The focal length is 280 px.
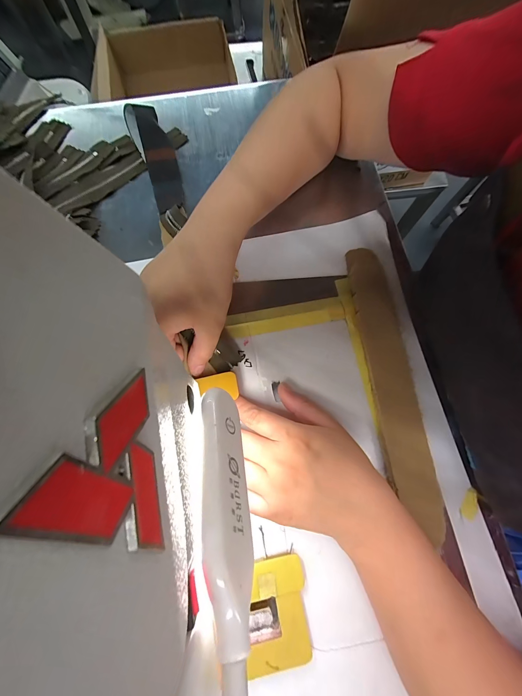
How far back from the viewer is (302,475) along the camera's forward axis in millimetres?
193

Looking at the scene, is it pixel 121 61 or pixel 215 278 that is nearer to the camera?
pixel 215 278

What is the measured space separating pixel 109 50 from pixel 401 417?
94.3 cm

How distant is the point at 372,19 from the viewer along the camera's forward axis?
30.7 centimetres

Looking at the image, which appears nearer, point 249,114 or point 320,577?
point 320,577

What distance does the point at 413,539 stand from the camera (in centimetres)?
18.3

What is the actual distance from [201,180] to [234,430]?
286mm

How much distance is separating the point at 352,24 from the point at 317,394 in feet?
1.373

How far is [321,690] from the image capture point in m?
0.204

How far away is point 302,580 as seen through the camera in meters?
0.217

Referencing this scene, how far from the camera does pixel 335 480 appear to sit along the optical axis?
0.633ft

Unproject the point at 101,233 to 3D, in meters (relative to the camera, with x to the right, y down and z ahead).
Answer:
(-0.170, -0.123, 0.294)

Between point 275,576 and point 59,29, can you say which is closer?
point 275,576

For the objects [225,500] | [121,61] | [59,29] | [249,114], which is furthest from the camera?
[59,29]

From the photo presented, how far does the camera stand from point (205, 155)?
12.46 inches

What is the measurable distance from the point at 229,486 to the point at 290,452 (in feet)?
0.263

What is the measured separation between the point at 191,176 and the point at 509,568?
477 mm

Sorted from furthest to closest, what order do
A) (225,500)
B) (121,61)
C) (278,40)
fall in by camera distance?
1. (121,61)
2. (278,40)
3. (225,500)

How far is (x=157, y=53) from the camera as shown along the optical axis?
0.655m

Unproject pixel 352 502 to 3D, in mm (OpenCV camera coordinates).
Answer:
(63, 107, 190)

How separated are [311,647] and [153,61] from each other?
1074mm

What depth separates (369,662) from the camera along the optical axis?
0.685ft

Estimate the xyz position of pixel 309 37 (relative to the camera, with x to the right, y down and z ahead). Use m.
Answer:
(0.101, -0.643, 0.570)
